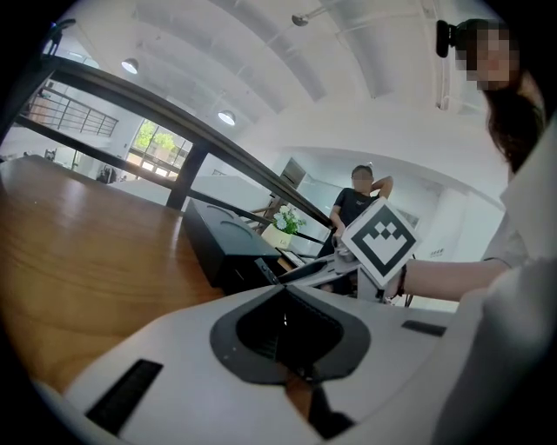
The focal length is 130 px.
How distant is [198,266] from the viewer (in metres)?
0.211

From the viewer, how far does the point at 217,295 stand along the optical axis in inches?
6.93

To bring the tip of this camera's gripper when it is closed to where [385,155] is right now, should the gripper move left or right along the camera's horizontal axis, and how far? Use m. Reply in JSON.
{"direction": "right", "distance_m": 1.350}

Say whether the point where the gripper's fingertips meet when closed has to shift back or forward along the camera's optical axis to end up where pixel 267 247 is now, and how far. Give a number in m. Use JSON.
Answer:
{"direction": "forward", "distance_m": 0.187}

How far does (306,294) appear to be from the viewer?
0.088 m

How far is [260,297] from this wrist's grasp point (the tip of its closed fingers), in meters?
0.034

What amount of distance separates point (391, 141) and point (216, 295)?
2.269 meters

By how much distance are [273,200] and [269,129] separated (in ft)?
7.932

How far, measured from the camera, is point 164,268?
15.3 cm

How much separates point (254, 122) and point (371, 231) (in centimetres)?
555.7

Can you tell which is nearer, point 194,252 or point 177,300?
point 177,300

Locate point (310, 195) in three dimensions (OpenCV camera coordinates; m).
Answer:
(0.952, -0.868, 4.147)

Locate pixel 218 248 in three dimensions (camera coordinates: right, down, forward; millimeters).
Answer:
(-98, 40, 191)

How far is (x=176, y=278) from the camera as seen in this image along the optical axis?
155mm

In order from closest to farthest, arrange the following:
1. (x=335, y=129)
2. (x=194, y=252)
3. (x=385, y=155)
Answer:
1. (x=194, y=252)
2. (x=385, y=155)
3. (x=335, y=129)

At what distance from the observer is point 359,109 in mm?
1669

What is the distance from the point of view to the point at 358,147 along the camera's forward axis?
1.595m

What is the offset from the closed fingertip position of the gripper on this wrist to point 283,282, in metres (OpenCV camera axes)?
(-0.004, 0.037, 0.079)

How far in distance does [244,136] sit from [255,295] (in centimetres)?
551.6

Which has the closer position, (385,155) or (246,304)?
(246,304)

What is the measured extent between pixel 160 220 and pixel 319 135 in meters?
2.659

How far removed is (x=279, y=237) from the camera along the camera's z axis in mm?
522

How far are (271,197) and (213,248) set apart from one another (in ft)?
8.275

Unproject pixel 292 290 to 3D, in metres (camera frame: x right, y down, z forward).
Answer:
(0.009, 0.053, 0.095)

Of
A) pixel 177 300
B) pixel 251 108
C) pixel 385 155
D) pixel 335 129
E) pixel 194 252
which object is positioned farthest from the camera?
pixel 251 108

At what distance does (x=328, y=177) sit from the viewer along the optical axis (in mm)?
3745

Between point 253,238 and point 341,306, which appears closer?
point 341,306
